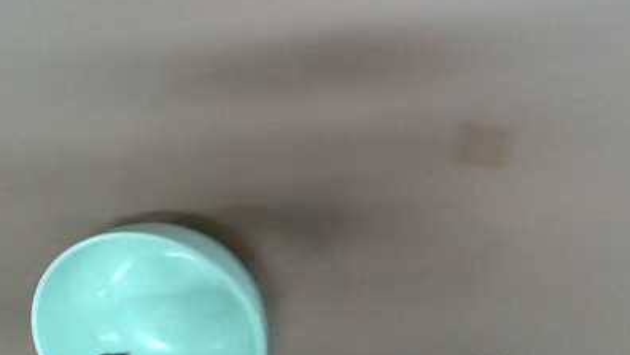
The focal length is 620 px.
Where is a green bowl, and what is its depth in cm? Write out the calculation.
Location: (158, 295)
Edge pixels: (32, 332), (264, 332)
Size in pixels = 264 − 32 = 232 px
Physical size ≈ 12.8 cm
Distance = focal length × physical size / size in pixels = 620 × 12.8 / 232 = 34.2 cm
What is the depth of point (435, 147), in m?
0.344
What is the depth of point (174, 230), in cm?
35.2
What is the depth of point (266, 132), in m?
0.352
